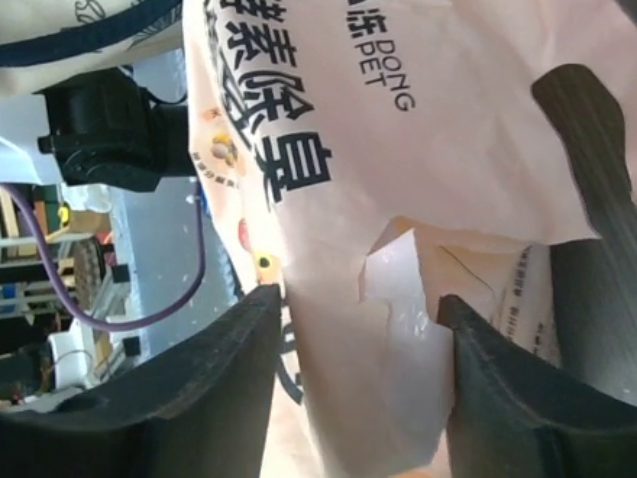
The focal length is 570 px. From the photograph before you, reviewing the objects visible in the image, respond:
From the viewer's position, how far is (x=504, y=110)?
18.0 centimetres

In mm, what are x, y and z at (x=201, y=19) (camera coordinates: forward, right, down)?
(216, -43, -83)

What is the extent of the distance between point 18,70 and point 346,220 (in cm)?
28.4

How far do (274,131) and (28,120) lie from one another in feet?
1.06

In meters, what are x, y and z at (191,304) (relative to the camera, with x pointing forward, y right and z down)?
(0.661, -0.143, 0.075)

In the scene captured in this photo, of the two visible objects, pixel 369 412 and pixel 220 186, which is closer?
pixel 369 412

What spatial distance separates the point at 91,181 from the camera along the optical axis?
0.45m

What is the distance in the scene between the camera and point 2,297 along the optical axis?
2.96 metres

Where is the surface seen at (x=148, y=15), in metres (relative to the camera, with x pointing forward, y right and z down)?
(0.340, -0.100, -0.132)

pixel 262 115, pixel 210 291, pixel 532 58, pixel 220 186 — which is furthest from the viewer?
pixel 210 291

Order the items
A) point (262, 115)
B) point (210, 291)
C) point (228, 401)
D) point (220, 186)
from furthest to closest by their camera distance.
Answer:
point (210, 291), point (220, 186), point (262, 115), point (228, 401)

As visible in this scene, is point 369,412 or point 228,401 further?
point 369,412

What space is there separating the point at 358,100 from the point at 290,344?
0.08 m

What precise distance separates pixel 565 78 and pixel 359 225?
13.7 cm

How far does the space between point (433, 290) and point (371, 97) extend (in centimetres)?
7.3

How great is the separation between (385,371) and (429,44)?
11.7 centimetres

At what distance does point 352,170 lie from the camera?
15.5 cm

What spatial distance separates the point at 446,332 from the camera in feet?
0.41

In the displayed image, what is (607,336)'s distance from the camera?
0.22 metres

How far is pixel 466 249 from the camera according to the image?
6.33 inches

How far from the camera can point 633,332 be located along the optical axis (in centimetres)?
20.9

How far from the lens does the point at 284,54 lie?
18.3cm

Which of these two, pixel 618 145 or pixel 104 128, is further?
pixel 104 128
